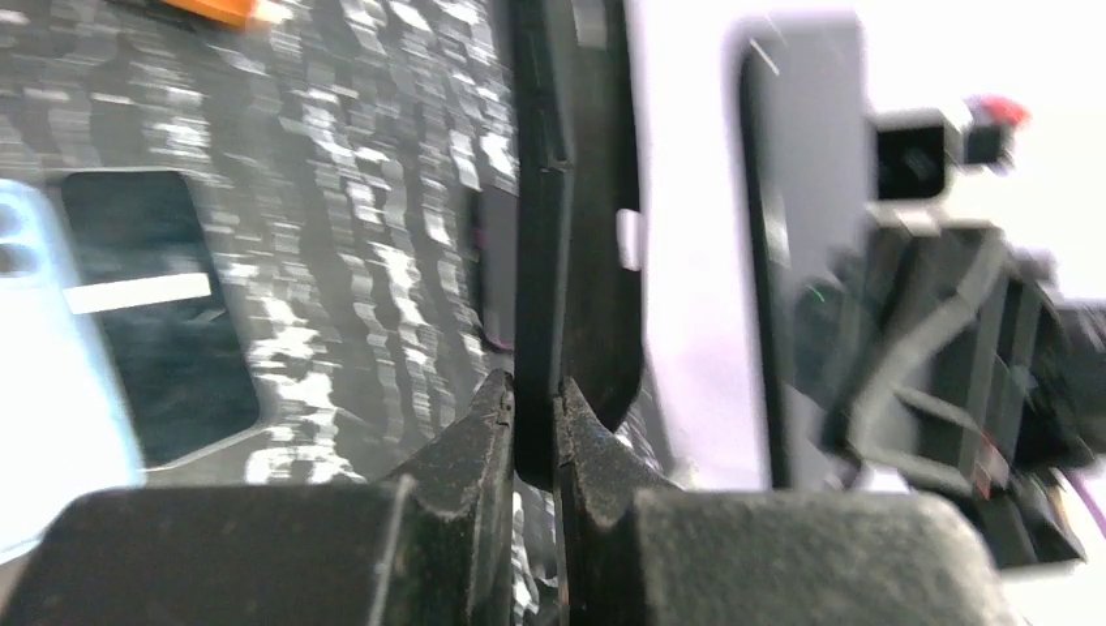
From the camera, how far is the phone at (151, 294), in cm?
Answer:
28 centimetres
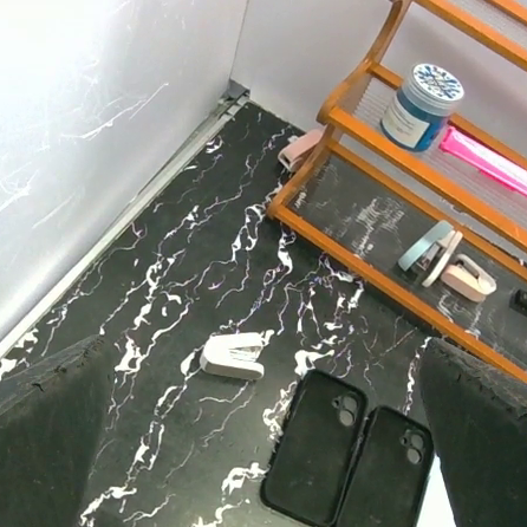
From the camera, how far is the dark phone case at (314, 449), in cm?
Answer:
52 centimetres
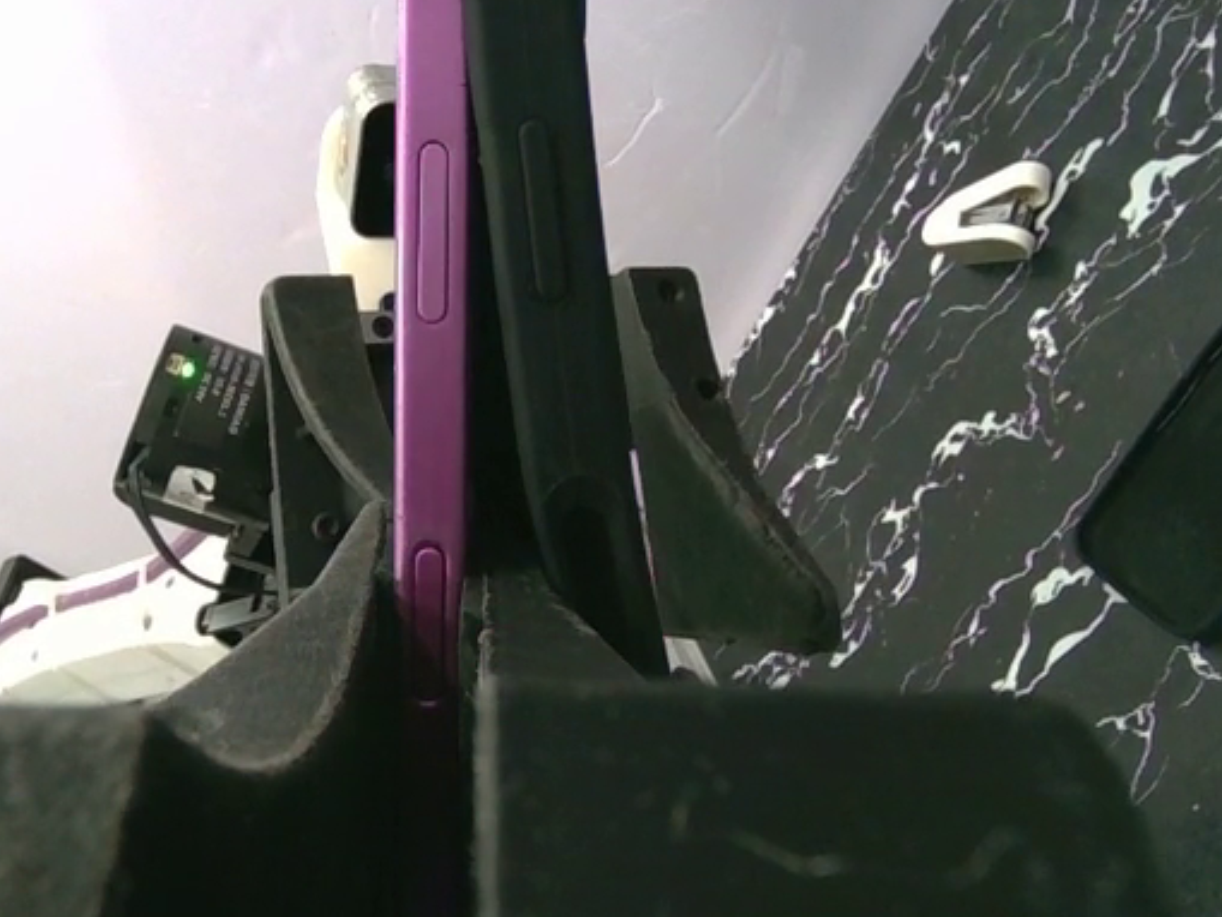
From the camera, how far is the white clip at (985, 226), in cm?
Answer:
54 centimetres
